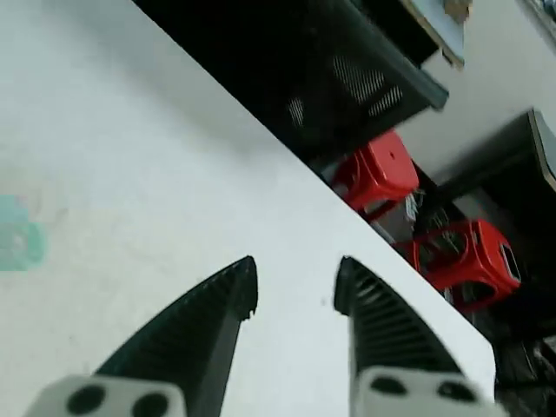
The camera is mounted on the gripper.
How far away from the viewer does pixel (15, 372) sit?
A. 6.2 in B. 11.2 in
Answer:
B. 11.2 in
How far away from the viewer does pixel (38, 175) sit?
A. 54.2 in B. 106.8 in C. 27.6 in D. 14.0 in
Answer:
D. 14.0 in
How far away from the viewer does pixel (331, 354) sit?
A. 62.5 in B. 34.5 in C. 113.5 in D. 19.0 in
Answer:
D. 19.0 in
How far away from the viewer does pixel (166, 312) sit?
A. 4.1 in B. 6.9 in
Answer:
A. 4.1 in
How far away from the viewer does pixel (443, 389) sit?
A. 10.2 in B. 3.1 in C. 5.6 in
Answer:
B. 3.1 in
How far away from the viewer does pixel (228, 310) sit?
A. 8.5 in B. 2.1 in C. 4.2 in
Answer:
C. 4.2 in
